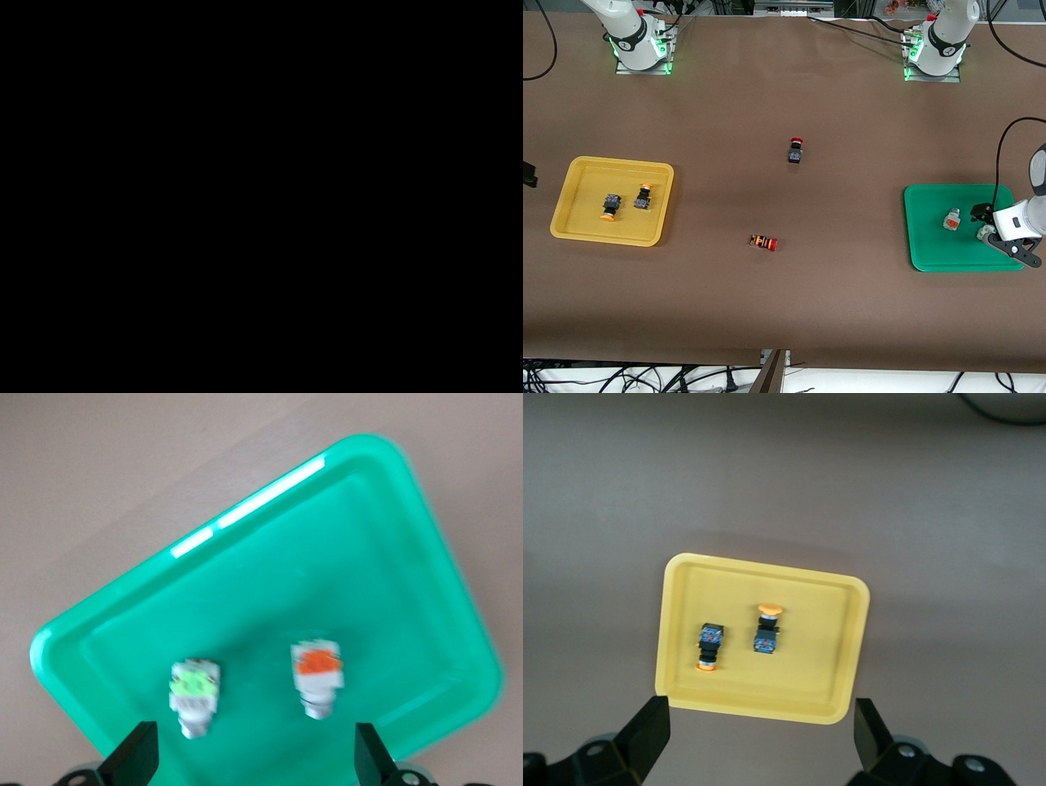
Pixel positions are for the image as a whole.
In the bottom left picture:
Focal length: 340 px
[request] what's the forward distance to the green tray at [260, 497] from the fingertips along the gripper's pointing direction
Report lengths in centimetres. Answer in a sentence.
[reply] The approach depth from the fingertips to the green tray at [260, 497] is about 9 cm.
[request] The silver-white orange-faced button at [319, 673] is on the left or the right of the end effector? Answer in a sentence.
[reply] The silver-white orange-faced button at [319, 673] lies to the gripper's right.
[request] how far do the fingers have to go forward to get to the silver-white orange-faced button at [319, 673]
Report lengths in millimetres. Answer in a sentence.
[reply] Along the gripper's pointing direction, the silver-white orange-faced button at [319, 673] lies ahead of the fingertips by 110 mm.
